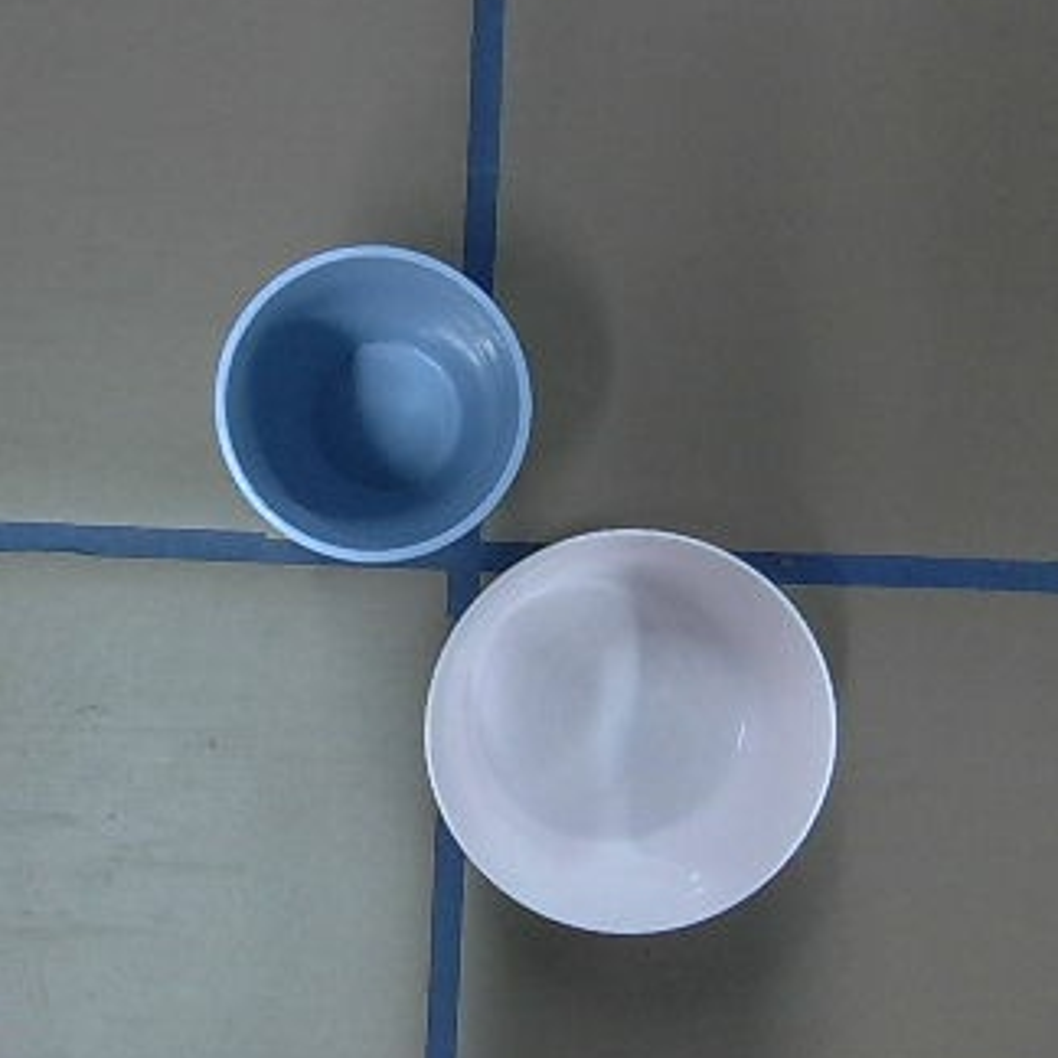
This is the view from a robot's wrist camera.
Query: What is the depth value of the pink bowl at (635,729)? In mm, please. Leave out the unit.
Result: 483
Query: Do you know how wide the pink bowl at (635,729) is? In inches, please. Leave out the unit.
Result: 4.9
